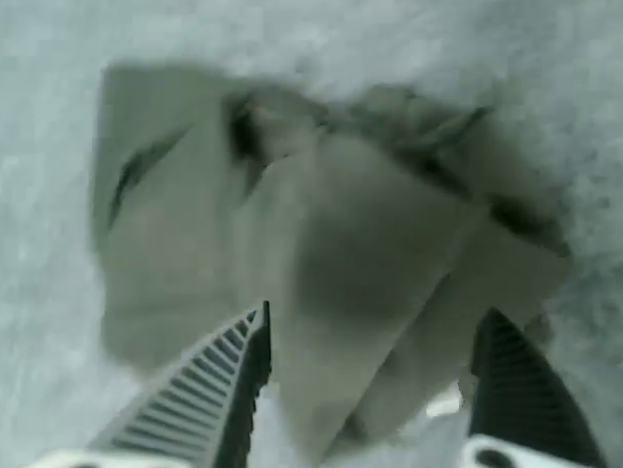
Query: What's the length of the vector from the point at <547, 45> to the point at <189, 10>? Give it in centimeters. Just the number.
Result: 14.2
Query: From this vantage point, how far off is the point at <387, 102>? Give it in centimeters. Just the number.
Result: 18.2
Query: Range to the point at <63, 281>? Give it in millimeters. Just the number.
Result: 225
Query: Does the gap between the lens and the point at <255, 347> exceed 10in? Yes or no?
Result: no
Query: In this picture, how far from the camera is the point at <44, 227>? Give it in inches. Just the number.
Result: 8.9
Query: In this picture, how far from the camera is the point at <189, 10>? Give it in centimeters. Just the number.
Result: 19.2
